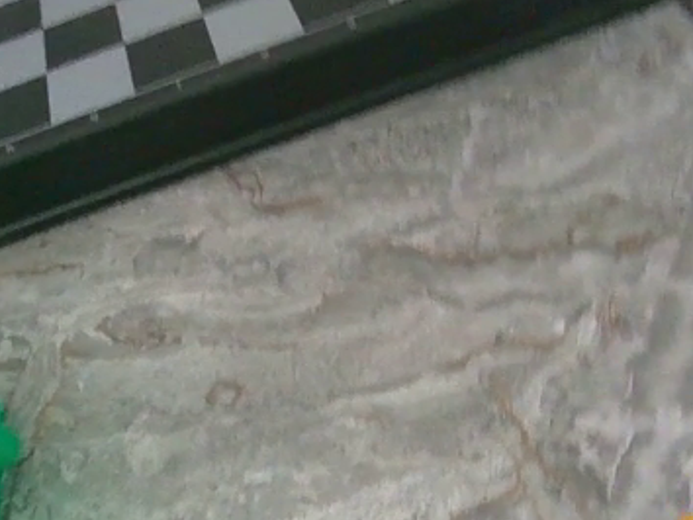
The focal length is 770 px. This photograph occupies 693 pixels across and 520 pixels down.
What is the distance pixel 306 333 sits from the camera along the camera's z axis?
0.29 metres

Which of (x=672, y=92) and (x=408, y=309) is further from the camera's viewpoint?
(x=672, y=92)

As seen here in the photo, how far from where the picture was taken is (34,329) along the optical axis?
0.32 m

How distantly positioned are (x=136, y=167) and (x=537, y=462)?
213 millimetres

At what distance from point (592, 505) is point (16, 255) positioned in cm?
26.4

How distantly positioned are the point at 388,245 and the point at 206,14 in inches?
5.72

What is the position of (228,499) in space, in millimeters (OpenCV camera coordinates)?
(-41, 83, 260)

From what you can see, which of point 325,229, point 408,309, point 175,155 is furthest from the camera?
point 175,155

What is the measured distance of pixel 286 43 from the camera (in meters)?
0.33

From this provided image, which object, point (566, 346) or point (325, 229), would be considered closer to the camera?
point (566, 346)

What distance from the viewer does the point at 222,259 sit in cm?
32.3

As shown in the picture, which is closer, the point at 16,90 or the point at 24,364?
the point at 24,364

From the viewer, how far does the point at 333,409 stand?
27.4cm

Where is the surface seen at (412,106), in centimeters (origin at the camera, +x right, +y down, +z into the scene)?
(2.9, -7.1, 35.7)

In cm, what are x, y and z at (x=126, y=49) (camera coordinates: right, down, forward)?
(-10.4, -9.9, 35.3)

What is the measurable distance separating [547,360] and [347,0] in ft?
0.59

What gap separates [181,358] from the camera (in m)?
0.30

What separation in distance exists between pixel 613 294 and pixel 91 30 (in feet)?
0.88

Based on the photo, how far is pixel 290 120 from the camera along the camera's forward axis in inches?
13.88

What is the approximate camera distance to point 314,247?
0.32 meters

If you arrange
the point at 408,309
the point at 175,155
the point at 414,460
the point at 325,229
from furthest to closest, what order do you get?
1. the point at 175,155
2. the point at 325,229
3. the point at 408,309
4. the point at 414,460

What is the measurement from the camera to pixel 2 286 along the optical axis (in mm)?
336

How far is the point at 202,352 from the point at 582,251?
150mm
